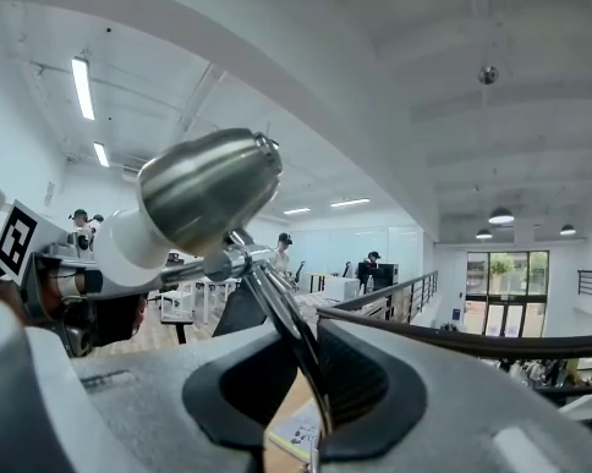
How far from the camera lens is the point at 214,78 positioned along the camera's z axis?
1.844 m

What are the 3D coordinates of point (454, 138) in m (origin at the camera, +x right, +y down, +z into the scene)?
(2.996, -1.853, 2.526)

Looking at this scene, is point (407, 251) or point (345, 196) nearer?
point (407, 251)

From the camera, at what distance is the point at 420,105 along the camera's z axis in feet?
6.845

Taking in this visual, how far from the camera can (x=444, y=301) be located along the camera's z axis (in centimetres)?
555.4

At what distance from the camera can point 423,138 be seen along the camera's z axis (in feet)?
9.174

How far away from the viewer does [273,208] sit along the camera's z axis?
5.887 m

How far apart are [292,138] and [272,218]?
2853 mm

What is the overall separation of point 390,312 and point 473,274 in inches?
239.15

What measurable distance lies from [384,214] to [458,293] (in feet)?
14.193

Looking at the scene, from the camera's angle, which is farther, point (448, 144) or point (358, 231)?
point (358, 231)

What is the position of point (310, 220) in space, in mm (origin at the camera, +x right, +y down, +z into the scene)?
(506, -573, 6615)

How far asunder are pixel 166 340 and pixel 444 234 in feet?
26.920

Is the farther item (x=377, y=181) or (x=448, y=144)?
(x=448, y=144)

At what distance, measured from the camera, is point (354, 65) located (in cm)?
114.5

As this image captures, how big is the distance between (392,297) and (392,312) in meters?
0.264

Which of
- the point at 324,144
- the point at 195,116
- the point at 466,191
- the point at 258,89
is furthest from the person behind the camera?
the point at 466,191

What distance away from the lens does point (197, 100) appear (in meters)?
2.230

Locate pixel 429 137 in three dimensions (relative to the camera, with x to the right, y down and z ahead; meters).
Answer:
(2.522, -1.874, 2.711)

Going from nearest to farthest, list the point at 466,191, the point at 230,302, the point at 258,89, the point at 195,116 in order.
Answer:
1. the point at 258,89
2. the point at 230,302
3. the point at 195,116
4. the point at 466,191

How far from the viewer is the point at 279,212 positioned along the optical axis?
5994 millimetres

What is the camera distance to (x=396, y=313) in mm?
2194

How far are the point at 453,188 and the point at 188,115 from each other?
263.63 inches
